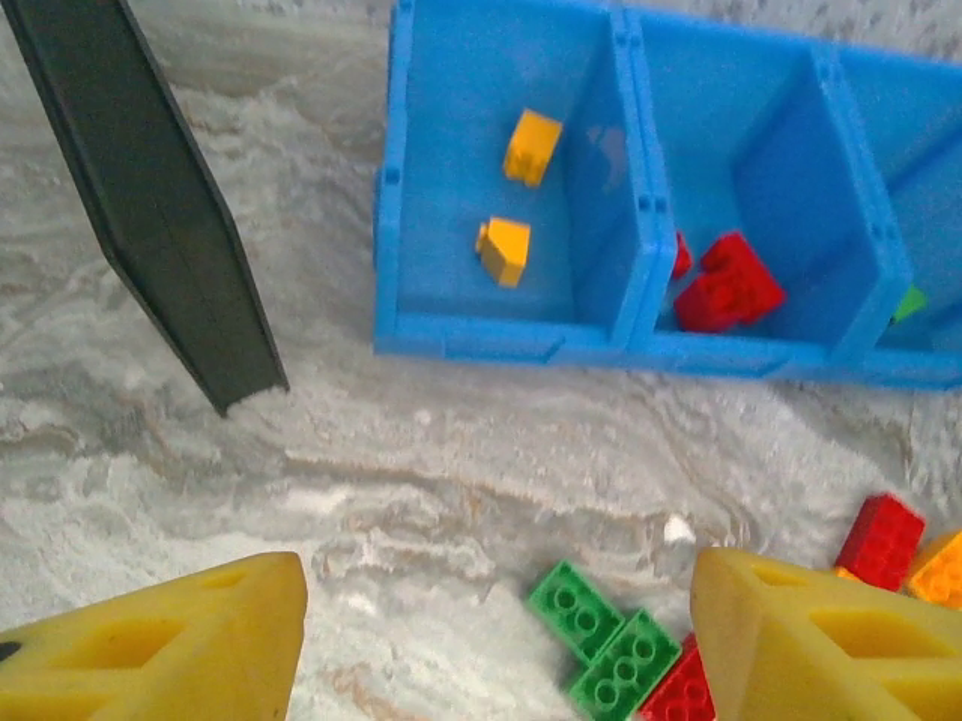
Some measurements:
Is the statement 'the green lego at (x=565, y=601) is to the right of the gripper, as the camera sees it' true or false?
true

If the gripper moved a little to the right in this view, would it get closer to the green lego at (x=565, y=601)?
yes

